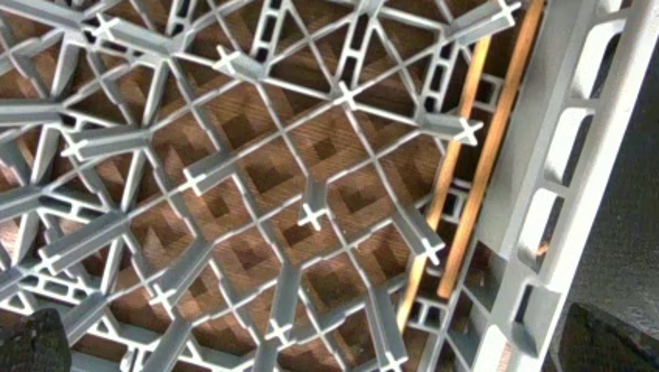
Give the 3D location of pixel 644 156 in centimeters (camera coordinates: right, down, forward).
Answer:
(18.9, -1.8, 30.5)

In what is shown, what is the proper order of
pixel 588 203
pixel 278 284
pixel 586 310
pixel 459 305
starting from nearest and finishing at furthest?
pixel 586 310 → pixel 588 203 → pixel 278 284 → pixel 459 305

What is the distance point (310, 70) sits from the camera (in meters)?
0.291

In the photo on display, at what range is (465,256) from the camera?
0.300 metres

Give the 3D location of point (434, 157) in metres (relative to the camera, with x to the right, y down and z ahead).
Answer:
(0.063, -0.017, 0.305)

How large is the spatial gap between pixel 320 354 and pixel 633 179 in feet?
0.717

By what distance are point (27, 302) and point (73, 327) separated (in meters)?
0.046

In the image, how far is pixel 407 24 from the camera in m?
0.286

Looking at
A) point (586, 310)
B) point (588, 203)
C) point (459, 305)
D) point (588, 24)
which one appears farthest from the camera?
point (459, 305)

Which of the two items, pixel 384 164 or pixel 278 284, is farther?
pixel 384 164

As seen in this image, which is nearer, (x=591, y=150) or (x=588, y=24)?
(x=591, y=150)

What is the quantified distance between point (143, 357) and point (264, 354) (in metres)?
0.080

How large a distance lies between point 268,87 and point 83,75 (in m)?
0.111

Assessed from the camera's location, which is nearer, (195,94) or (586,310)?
(586,310)

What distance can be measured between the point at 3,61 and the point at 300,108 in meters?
0.177

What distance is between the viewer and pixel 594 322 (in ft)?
0.290

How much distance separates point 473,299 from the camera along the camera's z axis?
0.283 meters

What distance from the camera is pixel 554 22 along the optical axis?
268 mm

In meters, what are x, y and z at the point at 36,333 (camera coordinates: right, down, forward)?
(-0.050, 0.025, 0.086)

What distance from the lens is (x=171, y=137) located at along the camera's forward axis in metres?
0.302

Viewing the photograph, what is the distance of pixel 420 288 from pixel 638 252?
5.39 inches

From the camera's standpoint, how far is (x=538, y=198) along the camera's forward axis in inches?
9.74

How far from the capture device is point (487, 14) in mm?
218
